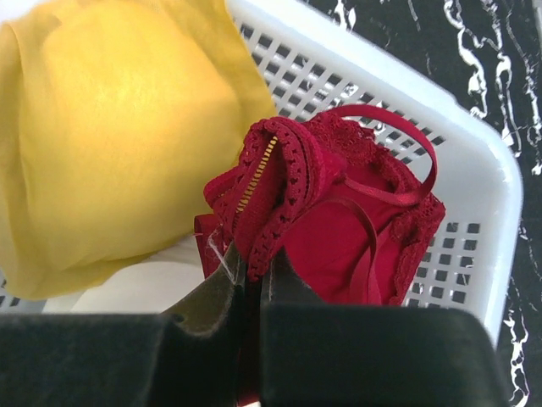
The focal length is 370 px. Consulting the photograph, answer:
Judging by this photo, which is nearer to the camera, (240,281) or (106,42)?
(240,281)

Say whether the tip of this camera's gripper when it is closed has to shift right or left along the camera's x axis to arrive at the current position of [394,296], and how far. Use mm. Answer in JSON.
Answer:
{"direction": "right", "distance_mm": 59}

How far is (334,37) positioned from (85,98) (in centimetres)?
11.8

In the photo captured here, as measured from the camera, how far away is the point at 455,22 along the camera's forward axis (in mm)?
349

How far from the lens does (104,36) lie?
0.462 feet

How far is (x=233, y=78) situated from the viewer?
19.5 centimetres

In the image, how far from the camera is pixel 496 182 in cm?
20.7

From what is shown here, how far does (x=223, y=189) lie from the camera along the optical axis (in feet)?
0.454

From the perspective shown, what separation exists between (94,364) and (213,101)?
159 millimetres

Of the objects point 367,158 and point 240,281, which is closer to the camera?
point 240,281

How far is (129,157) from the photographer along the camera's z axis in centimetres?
15.2

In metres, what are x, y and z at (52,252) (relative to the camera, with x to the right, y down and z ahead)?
(-0.103, 0.023, 0.173)

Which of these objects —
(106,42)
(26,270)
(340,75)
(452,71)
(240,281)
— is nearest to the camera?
(240,281)

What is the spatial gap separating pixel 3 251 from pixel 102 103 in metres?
0.070

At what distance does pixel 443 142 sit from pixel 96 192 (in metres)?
0.186

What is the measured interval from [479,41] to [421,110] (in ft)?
0.754

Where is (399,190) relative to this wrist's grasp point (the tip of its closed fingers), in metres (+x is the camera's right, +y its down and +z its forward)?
(0.058, -0.025, 0.001)

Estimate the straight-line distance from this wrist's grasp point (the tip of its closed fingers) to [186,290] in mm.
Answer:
85

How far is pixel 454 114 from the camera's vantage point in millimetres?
200

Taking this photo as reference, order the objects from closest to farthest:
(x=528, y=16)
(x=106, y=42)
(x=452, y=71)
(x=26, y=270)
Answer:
(x=106, y=42), (x=26, y=270), (x=452, y=71), (x=528, y=16)

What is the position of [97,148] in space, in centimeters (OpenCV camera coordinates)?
(-6.8, -2.1, 14.5)

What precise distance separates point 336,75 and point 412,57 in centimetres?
17.8

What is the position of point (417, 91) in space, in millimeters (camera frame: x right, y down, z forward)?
(78, -60, 194)

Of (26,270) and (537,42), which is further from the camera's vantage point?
(537,42)

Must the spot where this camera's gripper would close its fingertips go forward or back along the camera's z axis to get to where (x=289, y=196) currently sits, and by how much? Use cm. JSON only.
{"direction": "back", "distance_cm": 4.4}

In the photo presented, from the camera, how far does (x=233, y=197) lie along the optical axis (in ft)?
0.392

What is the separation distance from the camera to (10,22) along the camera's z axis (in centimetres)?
12.9
